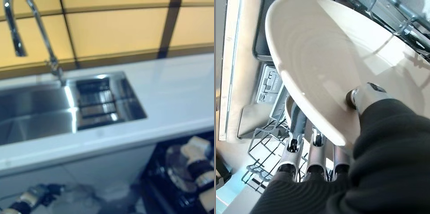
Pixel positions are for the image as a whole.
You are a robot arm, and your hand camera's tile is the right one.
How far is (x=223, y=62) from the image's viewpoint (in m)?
0.295

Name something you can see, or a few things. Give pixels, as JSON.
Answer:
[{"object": "cream-white plate", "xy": [321, 66]}, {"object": "dark wire rack", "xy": [259, 139]}]

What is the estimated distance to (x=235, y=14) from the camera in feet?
0.758

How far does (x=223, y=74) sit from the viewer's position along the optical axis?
0.315 meters

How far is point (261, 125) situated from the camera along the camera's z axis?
48.5 centimetres

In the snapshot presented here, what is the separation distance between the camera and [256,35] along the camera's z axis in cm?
26.1
